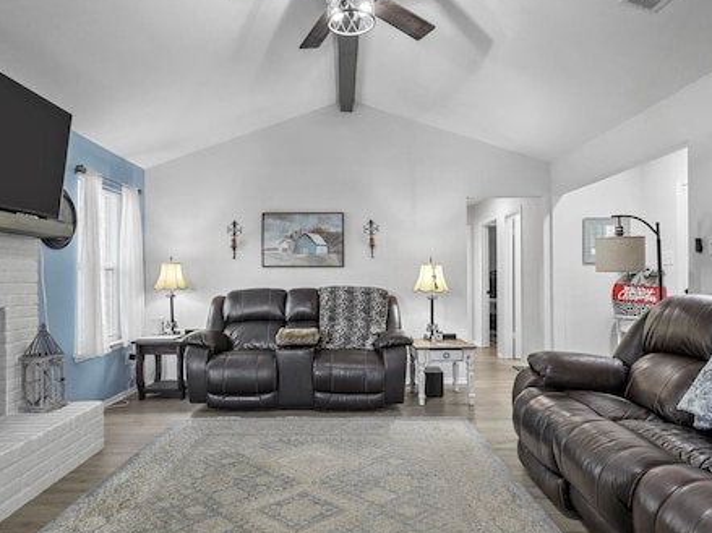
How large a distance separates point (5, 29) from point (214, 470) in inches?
102

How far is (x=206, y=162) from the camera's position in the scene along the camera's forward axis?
18.7ft

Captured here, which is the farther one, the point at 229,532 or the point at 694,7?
the point at 694,7

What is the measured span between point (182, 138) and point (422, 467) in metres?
3.83

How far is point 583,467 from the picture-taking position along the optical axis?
6.80 feet

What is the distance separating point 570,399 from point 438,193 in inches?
131

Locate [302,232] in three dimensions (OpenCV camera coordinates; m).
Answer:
(-0.57, -0.36, 5.68)

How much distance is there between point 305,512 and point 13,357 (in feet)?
6.58

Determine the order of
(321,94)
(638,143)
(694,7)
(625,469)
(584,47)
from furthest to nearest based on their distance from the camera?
(321,94)
(638,143)
(584,47)
(694,7)
(625,469)

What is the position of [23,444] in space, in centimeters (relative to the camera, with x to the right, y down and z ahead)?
(-162, 87, 255)

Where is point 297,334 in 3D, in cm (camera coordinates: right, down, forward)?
(-50, 58, 454)

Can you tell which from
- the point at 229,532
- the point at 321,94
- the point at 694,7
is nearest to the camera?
the point at 229,532

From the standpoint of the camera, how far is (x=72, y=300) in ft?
13.4

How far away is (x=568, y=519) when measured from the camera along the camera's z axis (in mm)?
2444

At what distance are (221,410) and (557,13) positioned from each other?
3676 mm

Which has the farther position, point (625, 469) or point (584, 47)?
point (584, 47)

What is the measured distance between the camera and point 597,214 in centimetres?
611

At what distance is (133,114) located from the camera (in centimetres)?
430

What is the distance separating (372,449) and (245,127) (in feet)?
11.7

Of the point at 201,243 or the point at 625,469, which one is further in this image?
the point at 201,243

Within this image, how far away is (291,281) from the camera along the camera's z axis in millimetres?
5703

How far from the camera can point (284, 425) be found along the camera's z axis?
3917mm

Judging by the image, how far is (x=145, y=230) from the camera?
5630 mm
